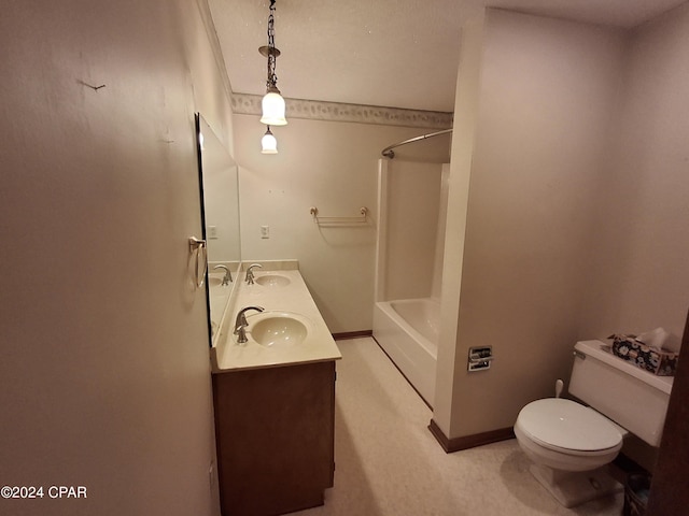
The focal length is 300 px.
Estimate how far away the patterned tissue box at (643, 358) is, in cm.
141.8
